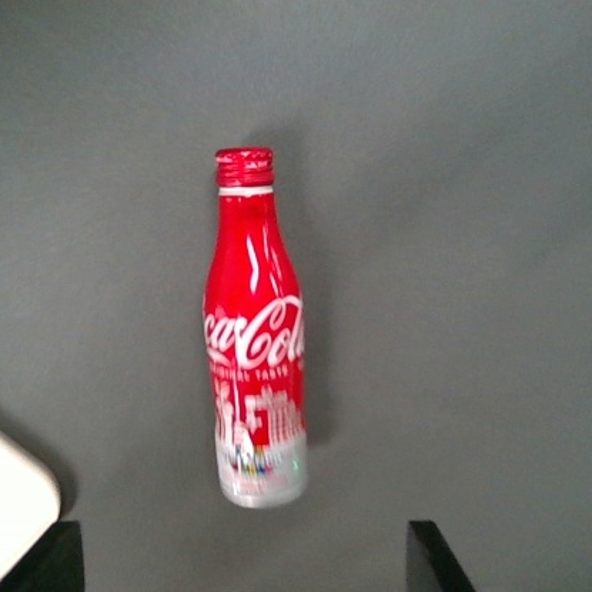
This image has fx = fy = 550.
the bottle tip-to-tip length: 17.8 cm
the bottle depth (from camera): 25.3 cm
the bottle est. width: 4.8 cm
